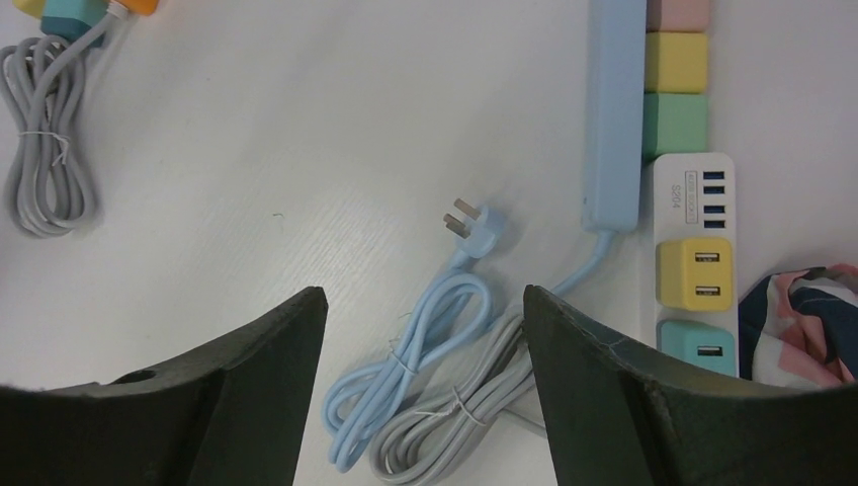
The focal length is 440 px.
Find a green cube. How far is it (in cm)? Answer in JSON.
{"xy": [674, 111], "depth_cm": 28.5}
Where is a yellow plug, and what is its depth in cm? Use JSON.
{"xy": [695, 258], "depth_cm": 23.6}
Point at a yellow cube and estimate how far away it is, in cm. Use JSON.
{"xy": [677, 51], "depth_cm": 28.5}
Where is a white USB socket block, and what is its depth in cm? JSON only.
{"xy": [689, 179], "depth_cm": 27.9}
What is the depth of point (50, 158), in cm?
37.9
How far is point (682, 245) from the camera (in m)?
0.237
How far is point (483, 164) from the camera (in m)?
0.333
